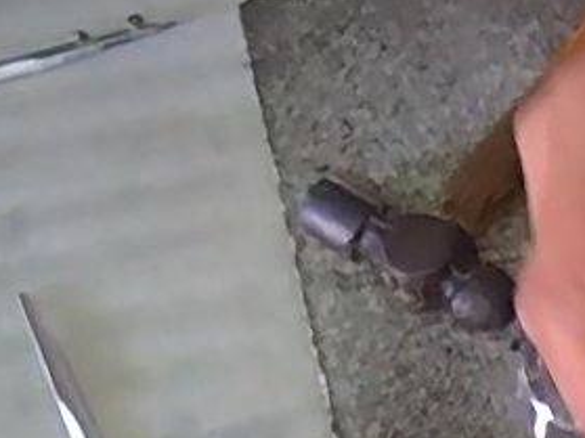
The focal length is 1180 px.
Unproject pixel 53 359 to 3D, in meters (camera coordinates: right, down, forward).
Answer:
(-0.077, 0.045, 0.394)

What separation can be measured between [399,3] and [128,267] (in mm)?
128

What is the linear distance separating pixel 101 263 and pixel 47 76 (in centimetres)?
8.7

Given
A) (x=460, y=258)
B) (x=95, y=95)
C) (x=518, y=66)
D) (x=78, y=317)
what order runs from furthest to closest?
(x=95, y=95) → (x=78, y=317) → (x=518, y=66) → (x=460, y=258)

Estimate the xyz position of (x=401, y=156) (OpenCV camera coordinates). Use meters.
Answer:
(0.032, -0.019, 0.349)

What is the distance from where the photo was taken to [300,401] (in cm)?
37.2

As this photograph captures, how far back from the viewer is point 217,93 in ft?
1.453

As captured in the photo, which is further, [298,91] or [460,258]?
[298,91]

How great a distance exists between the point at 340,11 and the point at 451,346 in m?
0.125

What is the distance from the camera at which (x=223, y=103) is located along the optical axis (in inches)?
17.30

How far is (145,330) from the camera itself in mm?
395

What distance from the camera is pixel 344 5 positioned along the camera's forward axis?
38.3cm

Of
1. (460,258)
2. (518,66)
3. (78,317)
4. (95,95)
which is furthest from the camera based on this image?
(95,95)

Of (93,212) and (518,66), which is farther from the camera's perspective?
(93,212)

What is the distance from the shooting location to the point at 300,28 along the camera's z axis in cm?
38.1

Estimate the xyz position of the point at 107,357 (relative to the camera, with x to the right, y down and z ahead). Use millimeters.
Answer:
(-59, 45, 393)

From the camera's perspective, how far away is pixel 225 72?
446mm

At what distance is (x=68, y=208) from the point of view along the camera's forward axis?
0.427 meters

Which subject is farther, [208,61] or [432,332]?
[208,61]

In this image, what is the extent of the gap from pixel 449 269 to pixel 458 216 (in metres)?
0.021

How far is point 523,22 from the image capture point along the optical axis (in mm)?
372

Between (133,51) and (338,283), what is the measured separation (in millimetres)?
169

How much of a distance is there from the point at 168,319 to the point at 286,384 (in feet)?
0.156
